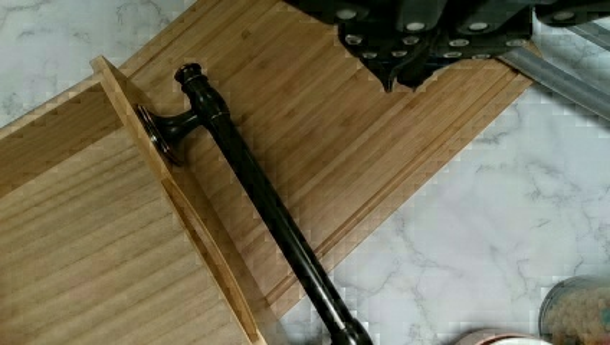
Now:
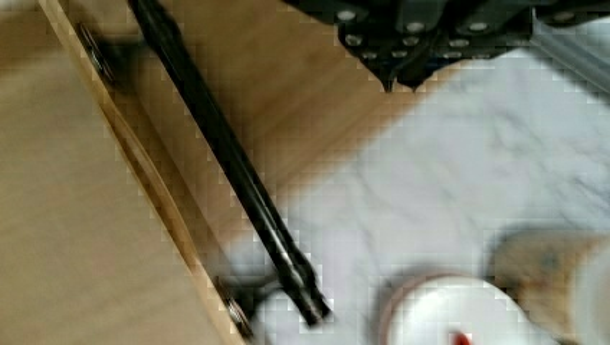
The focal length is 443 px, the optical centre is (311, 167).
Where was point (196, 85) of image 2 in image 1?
[244, 156]
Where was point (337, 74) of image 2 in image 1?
[372, 135]
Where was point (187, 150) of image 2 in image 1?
[235, 215]
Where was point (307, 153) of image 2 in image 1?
[348, 211]
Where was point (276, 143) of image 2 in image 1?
[319, 203]
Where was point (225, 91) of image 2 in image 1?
[268, 157]
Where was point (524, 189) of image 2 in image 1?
[569, 236]
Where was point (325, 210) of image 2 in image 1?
[370, 267]
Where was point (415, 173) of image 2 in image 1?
[456, 226]
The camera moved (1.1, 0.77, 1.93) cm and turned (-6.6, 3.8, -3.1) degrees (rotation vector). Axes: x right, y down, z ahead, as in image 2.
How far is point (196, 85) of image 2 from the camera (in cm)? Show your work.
Match in image 1: (244, 156)
Lens distortion: small
With the camera's turn undone = (244, 156) rotated by (6.6, -3.8, 3.1) degrees = (215, 100)
Parallax in x = 215 - 196 = 19 px
Pixels from centre = 215 - 311 = -96 px
Depth = (focal length * move right - pixels from centre * move ahead) / parallax = (443 * 1.1 - (-96) * 1.93) / 19 = (487.3 - (-185.28)) / 19 = 672.58 / 19 = 35.4 cm
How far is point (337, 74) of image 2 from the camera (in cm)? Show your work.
Match in image 1: (372, 135)
Lens distortion: small
With the camera's turn undone = (372, 135) rotated by (6.6, -3.8, 3.1) degrees = (346, 86)
Parallax in y = 86 - 74 = 12 px
Pixels from centre = 86 - 167 = -81 px
Depth = (focal length * move down - pixels from centre * move ahead) / parallax = (443 * 0.77 - (-81) * 1.93) / 12 = (341.11 - (-156.33)) / 12 = 497.44 / 12 = 41.5 cm
